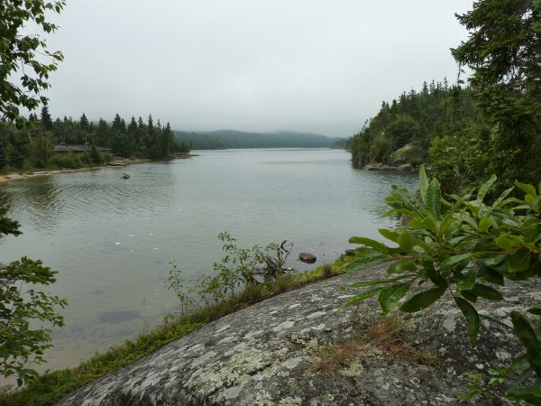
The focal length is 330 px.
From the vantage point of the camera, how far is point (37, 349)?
4418mm

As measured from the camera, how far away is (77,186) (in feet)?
178

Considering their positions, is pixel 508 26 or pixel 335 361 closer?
pixel 335 361

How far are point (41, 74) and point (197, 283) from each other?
40.1 ft

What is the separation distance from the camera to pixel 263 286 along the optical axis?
9281 mm

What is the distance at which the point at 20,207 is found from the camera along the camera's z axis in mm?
35969

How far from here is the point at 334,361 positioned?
9.21 feet

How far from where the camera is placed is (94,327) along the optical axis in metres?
11.7

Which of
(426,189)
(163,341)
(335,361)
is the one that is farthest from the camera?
(163,341)

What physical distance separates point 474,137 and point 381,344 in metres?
9.29

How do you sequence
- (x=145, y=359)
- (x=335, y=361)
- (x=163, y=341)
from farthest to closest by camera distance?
(x=163, y=341) > (x=145, y=359) > (x=335, y=361)

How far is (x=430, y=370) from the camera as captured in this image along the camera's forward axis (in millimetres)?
2660

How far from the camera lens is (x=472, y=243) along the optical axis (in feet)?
3.59

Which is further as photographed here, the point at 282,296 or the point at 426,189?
the point at 282,296

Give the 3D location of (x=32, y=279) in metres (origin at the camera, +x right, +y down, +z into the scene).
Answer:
(-3.41, 1.09, 4.77)

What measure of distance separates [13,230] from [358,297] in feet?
20.6

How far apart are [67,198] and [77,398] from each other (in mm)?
43955

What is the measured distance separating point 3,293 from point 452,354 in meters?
5.54

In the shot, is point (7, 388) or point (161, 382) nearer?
point (161, 382)

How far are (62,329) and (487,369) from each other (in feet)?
41.1

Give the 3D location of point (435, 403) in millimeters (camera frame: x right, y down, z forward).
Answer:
(1175, 1425, 2355)

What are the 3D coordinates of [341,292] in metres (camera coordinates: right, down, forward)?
(1.00, 1.27, 4.68)

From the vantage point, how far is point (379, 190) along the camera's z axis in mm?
46219
